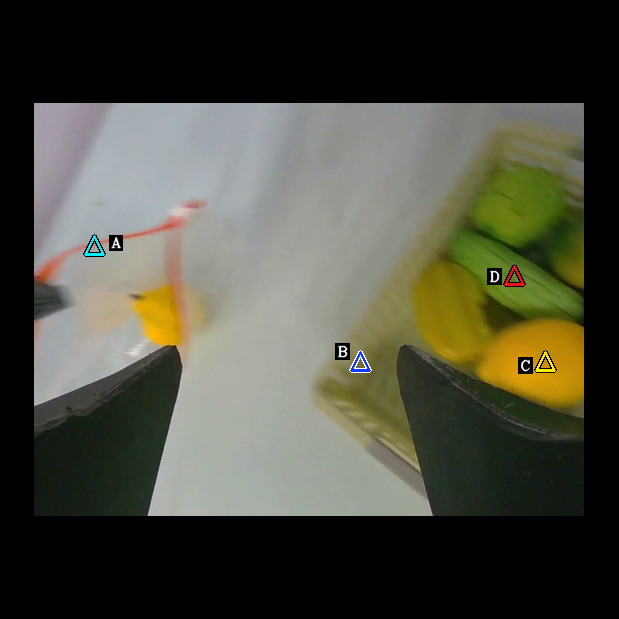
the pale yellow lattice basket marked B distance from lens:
357mm
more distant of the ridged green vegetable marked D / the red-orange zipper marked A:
the red-orange zipper
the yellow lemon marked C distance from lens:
271mm
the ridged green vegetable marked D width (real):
43mm
